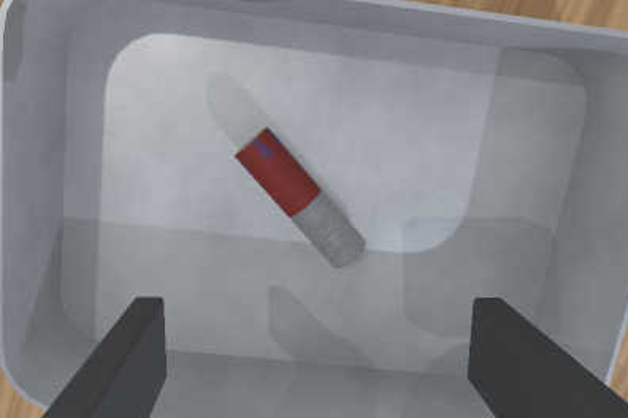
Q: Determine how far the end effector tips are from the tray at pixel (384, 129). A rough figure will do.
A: Roughly 11 cm.
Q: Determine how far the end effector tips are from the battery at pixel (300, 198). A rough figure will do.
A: Roughly 7 cm.
